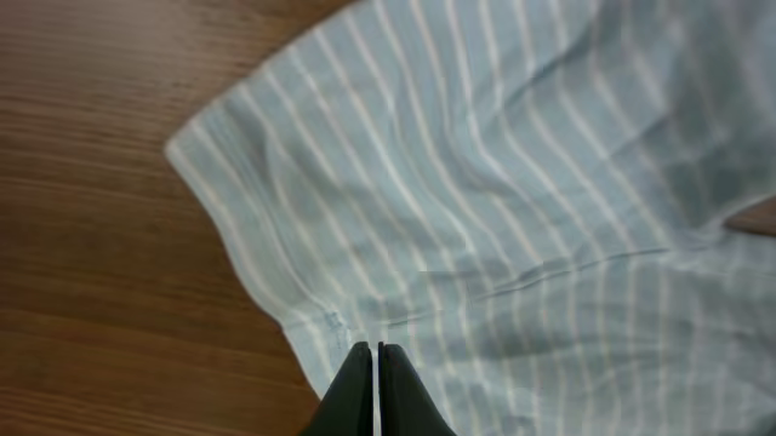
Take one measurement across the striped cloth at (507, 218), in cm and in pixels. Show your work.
Physical size ≈ 18.2 cm
Opposite edges: (214, 218), (723, 218)
Size in the image = 723 - 214 = 509 px
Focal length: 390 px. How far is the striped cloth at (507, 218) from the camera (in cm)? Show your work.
Distance from the camera = focal length * physical size / size in the image = 390 * 18.2 / 509 = 13.9 cm
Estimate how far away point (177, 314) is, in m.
0.17
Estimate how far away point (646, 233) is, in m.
0.14
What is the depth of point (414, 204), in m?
0.14
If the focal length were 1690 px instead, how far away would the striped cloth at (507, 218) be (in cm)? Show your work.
Distance from the camera = focal length * physical size / size in the image = 1690 * 18.2 / 509 = 60.4 cm
